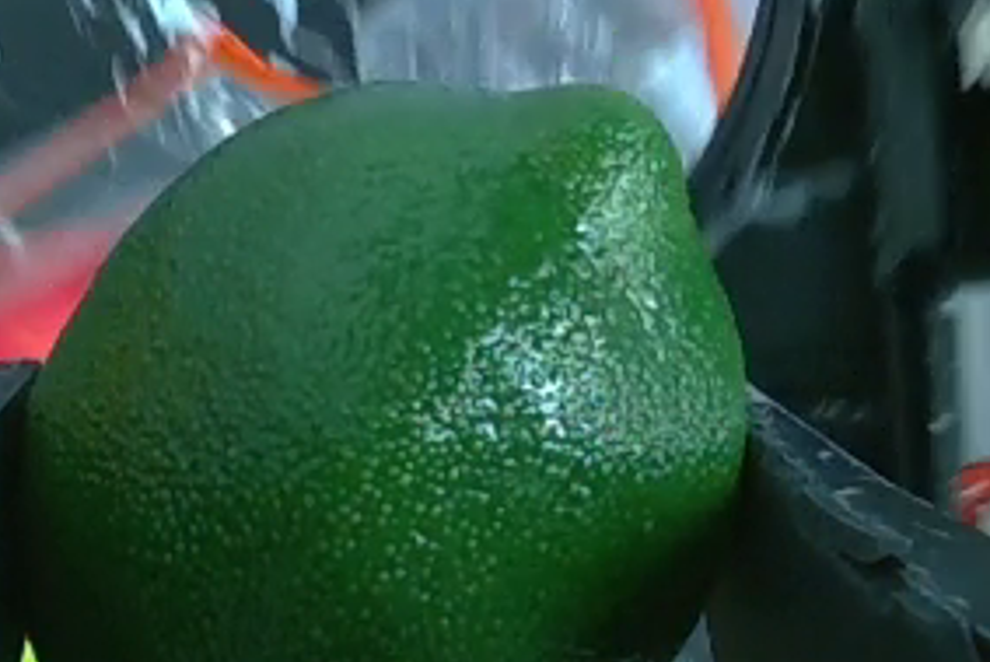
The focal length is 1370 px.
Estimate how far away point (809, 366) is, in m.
0.228
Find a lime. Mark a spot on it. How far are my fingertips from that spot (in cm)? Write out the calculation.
Where the fingertips would meet: at (375, 421), depth ~ 14.9 cm
Lime: at (383, 464), depth ~ 10.4 cm
Forward = object depth - fingertip depth = 10.4 - 14.9 = -4.5 cm
Right of the fingertips ~ 0.1 cm
Down from the fingertips ~ -0.3 cm
Total distance = sqrt(forward**2 + right**2 + down**2) = sqrt((-4.5)**2 + 0.1**2 + (-0.3)**2) = 4.5 cm
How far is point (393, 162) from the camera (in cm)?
11.5
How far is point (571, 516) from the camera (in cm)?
10.9
